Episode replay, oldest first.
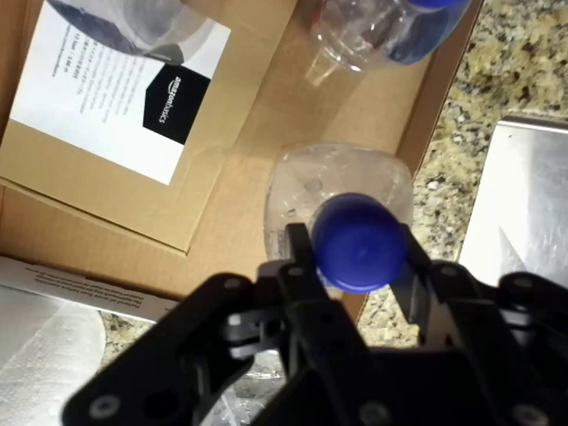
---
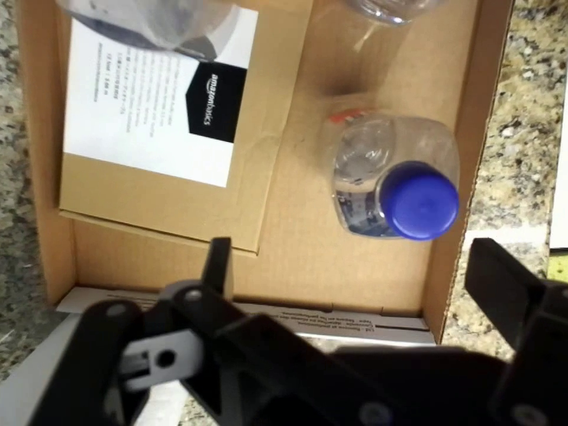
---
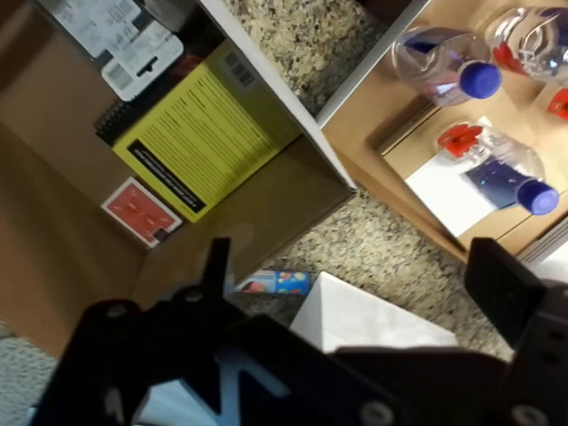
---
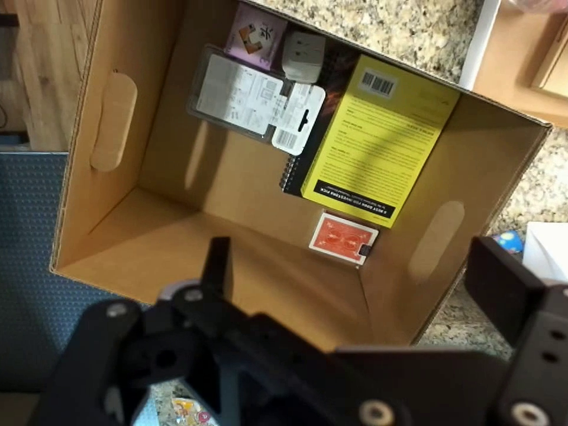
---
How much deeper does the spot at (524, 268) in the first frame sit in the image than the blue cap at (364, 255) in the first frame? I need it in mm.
275mm.
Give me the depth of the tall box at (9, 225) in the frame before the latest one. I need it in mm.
446mm.
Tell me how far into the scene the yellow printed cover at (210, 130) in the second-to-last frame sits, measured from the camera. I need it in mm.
523mm.
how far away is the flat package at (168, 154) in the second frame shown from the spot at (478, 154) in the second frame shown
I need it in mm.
238mm.
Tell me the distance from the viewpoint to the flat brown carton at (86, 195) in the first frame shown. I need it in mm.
354mm.
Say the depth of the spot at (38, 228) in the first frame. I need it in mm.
379mm.
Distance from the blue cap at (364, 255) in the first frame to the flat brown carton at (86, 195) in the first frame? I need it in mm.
282mm.
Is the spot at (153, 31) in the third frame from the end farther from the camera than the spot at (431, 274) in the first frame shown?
Yep.
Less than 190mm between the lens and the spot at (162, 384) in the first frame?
Yep.
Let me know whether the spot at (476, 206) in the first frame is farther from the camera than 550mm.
Nope.
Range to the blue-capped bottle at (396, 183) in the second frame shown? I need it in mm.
209mm.
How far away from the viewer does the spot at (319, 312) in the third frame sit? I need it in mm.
579mm.
